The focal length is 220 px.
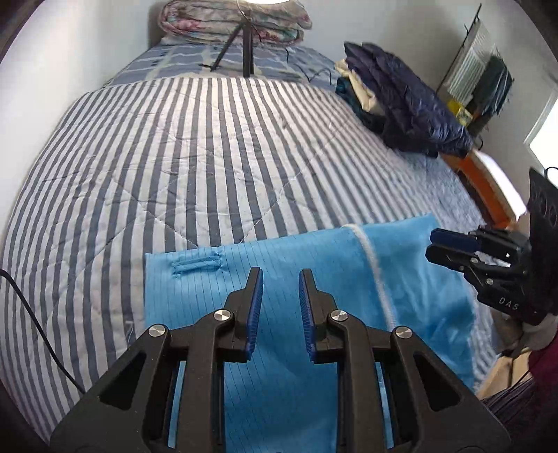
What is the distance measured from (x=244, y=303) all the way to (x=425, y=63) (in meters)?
2.50

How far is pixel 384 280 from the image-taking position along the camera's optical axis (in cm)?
18.0

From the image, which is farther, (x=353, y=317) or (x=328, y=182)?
(x=328, y=182)

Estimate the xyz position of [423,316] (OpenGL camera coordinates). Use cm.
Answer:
(14.5, -9.8, -16.6)

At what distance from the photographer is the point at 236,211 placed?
0.22 metres

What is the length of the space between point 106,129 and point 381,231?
39.7 centimetres

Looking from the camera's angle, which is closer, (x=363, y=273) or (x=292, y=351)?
(x=292, y=351)

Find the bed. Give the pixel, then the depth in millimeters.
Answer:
(210, 145), 267 millimeters

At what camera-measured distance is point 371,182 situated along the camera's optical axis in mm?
309

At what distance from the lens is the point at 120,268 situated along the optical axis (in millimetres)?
144

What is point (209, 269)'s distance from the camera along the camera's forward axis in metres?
0.15

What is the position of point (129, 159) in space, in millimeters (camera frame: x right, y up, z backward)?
(-189, 76, -214)

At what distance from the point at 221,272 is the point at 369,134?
0.42 m

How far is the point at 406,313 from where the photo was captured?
0.17 meters

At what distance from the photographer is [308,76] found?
61.2 cm

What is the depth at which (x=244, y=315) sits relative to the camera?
7.7 cm

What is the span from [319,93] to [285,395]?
58.7 cm

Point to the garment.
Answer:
(295, 272)
